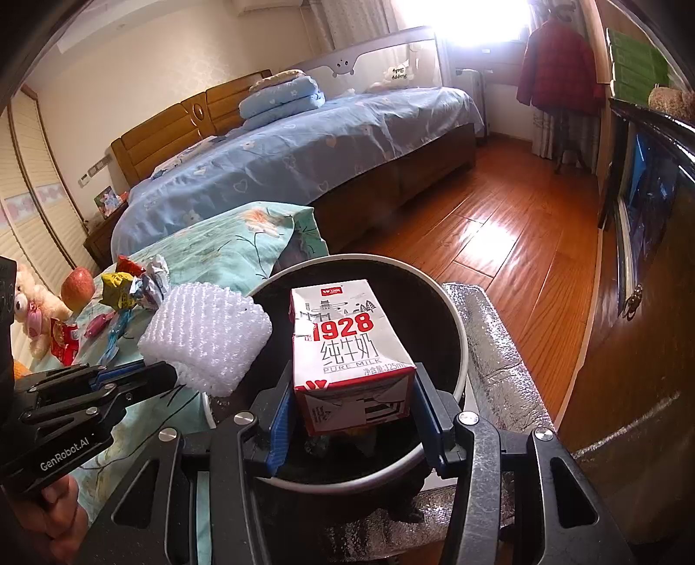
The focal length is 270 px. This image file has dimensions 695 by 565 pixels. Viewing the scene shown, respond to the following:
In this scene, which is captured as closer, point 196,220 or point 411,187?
point 196,220

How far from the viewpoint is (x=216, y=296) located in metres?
0.140

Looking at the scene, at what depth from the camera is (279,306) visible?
25.2cm

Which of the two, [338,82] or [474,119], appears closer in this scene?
[474,119]

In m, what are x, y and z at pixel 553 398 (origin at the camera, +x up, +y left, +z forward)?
(-0.242, -0.485, 0.482)

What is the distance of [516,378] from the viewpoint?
1.110 ft

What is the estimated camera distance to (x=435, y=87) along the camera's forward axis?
1.196 metres

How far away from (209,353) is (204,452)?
7.1 cm

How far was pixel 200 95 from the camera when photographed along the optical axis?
1.662m

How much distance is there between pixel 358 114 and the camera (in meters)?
0.756

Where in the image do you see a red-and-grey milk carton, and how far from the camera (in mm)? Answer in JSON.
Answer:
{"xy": [348, 352], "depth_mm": 108}

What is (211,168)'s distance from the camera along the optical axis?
0.557 metres

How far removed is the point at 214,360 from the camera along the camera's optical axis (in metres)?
0.123

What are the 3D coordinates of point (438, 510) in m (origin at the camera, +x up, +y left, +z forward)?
(-0.272, -0.110, 0.252)

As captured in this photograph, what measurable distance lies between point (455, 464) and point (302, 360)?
0.070m

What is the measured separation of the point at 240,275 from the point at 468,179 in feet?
4.729

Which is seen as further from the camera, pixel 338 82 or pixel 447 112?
pixel 338 82

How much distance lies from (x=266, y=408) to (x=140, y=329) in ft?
0.778
